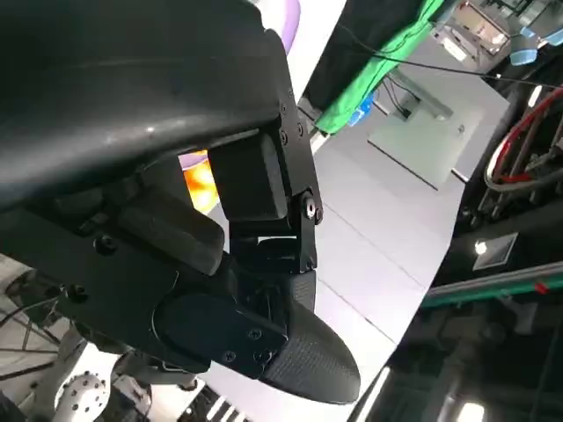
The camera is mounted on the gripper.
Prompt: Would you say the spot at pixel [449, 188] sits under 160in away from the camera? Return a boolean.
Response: true

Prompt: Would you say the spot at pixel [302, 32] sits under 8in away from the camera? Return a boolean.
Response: false

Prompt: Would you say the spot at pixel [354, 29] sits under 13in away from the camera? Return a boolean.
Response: false

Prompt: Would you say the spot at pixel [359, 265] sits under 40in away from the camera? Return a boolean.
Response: false

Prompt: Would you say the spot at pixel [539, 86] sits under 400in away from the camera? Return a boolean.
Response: true

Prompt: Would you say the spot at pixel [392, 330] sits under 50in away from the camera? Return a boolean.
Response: false

